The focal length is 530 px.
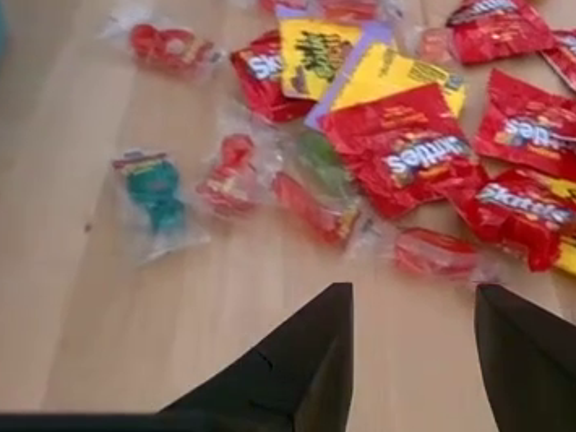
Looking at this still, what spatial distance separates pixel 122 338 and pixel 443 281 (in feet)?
0.492

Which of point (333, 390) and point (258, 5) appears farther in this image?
point (258, 5)

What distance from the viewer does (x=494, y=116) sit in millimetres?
309

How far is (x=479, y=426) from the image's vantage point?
0.217 meters

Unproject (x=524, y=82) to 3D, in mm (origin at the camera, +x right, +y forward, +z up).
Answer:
(164, 343, 93)

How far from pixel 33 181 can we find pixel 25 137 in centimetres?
3.1

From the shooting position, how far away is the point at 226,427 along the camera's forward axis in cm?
4.1

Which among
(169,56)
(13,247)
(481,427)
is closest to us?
(481,427)

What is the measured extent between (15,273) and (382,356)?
0.169 m

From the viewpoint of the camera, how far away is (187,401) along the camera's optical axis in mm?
64

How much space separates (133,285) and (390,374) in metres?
0.123

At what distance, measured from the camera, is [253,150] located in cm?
29.4

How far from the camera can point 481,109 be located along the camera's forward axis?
32.6 centimetres

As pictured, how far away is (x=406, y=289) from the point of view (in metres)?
0.253

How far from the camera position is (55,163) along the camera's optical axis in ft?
0.966

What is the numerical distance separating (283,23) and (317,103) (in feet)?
0.218

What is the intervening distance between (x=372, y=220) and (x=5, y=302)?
17.0 cm

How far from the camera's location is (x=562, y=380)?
0.065 metres

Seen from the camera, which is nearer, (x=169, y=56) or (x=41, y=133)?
(x=41, y=133)

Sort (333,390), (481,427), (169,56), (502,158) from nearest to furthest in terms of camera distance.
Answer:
(333,390), (481,427), (502,158), (169,56)

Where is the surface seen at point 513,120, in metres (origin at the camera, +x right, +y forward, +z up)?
(0.137, 0.303, 0.058)

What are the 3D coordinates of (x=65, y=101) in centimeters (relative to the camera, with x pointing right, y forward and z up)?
(-12.3, 31.9, 6.4)
